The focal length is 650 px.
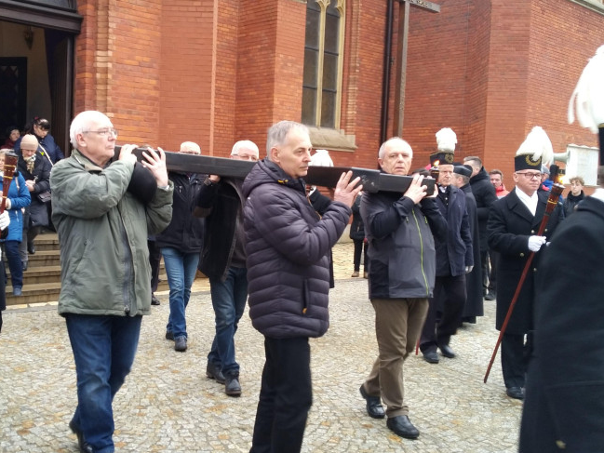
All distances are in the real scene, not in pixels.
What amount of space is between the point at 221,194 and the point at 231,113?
28.8 ft

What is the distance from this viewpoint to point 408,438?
4.61m

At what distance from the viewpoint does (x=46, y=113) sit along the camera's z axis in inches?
494

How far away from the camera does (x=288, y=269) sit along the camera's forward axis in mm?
3474

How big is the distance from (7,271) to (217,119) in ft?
20.0

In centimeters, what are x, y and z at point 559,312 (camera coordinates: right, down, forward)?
(84, 28, 222)

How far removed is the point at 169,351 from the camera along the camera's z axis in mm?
6312

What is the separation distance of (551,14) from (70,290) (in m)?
16.5

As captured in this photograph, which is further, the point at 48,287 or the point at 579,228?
the point at 48,287

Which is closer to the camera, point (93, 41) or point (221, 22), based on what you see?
point (93, 41)

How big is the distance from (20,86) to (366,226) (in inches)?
421

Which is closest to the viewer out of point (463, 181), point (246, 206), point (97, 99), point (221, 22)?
point (246, 206)

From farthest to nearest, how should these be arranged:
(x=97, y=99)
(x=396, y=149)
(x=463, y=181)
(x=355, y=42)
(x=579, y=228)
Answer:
(x=355, y=42) → (x=97, y=99) → (x=463, y=181) → (x=396, y=149) → (x=579, y=228)

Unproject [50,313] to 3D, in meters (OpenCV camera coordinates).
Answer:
(-3.02, 1.04, 7.58)

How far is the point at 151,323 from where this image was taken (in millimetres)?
7402

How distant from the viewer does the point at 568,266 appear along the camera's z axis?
87.3 inches

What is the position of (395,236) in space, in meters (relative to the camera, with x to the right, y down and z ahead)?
(0.69, 0.08, 4.94)

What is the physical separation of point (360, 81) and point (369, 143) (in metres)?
1.58

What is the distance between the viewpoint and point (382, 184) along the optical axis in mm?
4454

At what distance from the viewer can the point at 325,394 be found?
17.6ft

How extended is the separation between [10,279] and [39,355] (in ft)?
9.01

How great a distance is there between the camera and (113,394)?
153 inches

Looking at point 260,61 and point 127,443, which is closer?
point 127,443
